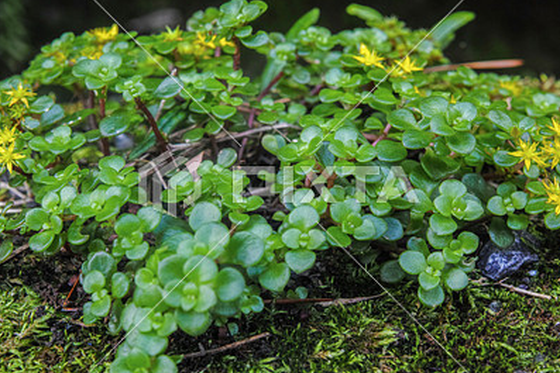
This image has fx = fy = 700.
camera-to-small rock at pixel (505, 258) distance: 27.3 centimetres.
